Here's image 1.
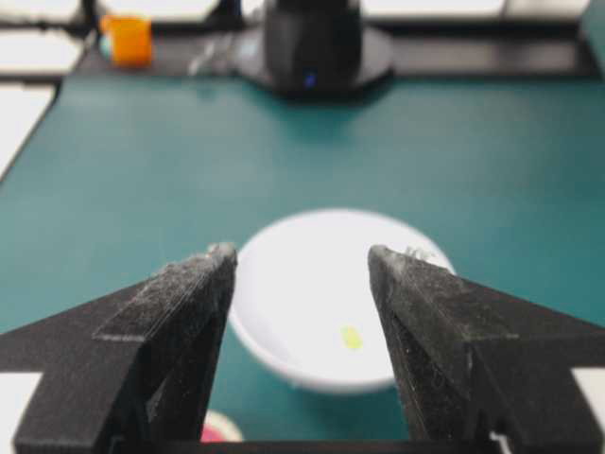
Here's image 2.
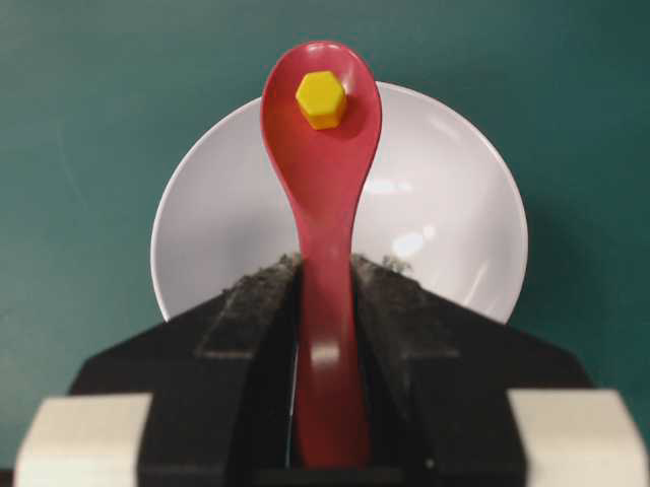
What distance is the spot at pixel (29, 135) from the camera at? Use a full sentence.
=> The image puts the spot at pixel (29, 135) at a depth of 39.4 cm.
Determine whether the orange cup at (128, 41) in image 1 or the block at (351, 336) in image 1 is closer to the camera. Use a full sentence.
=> The orange cup at (128, 41) in image 1 and the block at (351, 336) in image 1 differ in depth, and the closer of them is the block.
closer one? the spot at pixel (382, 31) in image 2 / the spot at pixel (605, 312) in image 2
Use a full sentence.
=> Out of the spot at pixel (382, 31) in image 2 and the spot at pixel (605, 312) in image 2, closest to the camera is the spot at pixel (605, 312) in image 2.
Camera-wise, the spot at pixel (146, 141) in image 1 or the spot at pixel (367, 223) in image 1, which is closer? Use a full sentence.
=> Between the spot at pixel (146, 141) in image 1 and the spot at pixel (367, 223) in image 1, the one closer to the camera is the spot at pixel (367, 223) in image 1.
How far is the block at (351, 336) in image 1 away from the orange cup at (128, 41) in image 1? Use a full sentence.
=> The orange cup at (128, 41) in image 1 lies at a distance from the block at (351, 336) in image 1 of about 54.1 cm.
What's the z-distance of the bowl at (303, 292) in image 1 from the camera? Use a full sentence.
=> The bowl at (303, 292) in image 1 appears at a camera distance of 47.4 cm.
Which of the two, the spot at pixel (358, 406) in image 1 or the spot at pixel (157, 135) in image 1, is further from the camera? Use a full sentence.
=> Of the spot at pixel (358, 406) in image 1 and the spot at pixel (157, 135) in image 1, the one with the larger depth is the spot at pixel (157, 135) in image 1.
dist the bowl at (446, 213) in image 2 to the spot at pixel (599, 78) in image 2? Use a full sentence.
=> distance from the bowl at (446, 213) in image 2 to the spot at pixel (599, 78) in image 2 is roughly 14.6 cm
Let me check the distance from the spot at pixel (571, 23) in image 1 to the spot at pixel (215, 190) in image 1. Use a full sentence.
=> The vector from the spot at pixel (571, 23) in image 1 to the spot at pixel (215, 190) in image 1 has a length of 62.2 cm.
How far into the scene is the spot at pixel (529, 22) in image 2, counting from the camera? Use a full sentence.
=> From the lens, the spot at pixel (529, 22) in image 2 is about 40.4 cm away.
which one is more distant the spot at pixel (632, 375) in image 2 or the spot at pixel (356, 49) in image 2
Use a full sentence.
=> In terms of distance to the camera, between the spot at pixel (632, 375) in image 2 and the spot at pixel (356, 49) in image 2 the larger belongs to the spot at pixel (356, 49) in image 2.
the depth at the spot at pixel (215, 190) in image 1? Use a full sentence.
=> Seen from the camera, the spot at pixel (215, 190) in image 1 lies at a depth of 61.1 cm.
